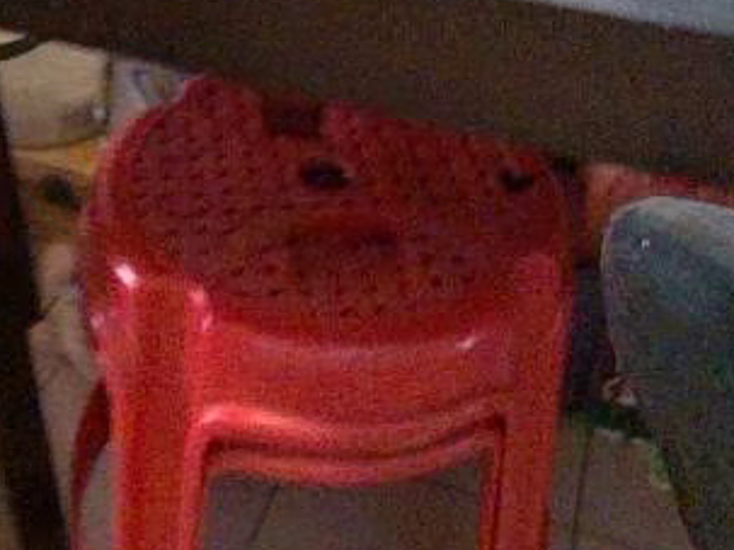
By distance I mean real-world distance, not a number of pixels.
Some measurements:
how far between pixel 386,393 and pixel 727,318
0.459 m
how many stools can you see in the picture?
just one
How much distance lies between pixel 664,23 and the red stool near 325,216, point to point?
0.326 m
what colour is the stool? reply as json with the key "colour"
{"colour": "red"}
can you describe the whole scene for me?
a shiny plastic stool with a textured seat stands on a tiled floor, partly tucked under a dark beam or table edge. there's a greyish rounded thing on the right and some blurry clutter in the background on the left. the photo is dim and grainy.
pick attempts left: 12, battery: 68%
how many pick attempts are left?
12 attempts
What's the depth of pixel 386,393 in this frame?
0.541 m
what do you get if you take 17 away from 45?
45 minus 17 is 28.
